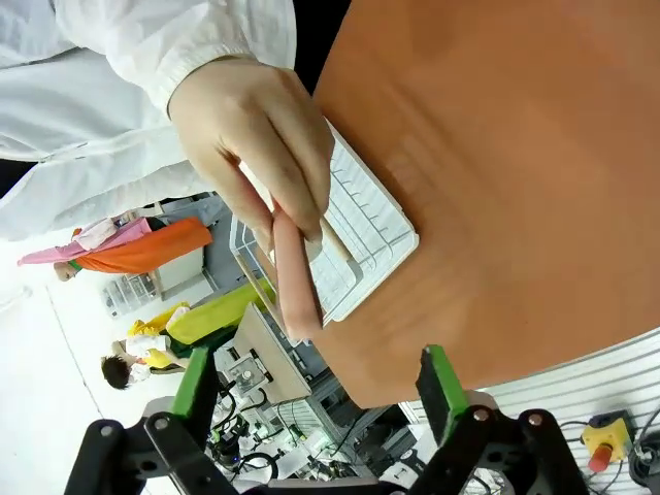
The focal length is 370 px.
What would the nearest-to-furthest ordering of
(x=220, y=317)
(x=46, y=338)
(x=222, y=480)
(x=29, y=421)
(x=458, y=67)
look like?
(x=222, y=480) → (x=458, y=67) → (x=220, y=317) → (x=29, y=421) → (x=46, y=338)

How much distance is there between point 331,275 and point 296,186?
0.644 meters

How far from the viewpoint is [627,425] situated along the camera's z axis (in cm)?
44.5

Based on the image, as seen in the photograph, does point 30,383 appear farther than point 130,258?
Yes

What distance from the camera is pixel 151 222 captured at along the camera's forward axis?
97.08 inches

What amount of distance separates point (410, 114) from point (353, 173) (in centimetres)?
15.7

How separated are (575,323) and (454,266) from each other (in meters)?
0.206

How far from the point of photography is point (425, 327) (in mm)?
670

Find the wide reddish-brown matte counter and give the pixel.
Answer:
(516, 156)

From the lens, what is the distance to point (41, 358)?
379.2 centimetres

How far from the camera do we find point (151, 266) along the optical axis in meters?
2.550

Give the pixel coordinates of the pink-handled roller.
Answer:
(295, 279)

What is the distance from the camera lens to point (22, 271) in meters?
3.627

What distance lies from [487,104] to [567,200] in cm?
14.5

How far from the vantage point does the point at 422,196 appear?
54.6 centimetres

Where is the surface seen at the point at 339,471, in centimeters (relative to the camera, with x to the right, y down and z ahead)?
(5.2, 127.3, 195.5)

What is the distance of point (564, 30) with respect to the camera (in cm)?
27.2

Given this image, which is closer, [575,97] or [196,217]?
[575,97]

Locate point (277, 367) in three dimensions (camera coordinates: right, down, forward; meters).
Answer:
(-0.316, 0.669, 2.156)
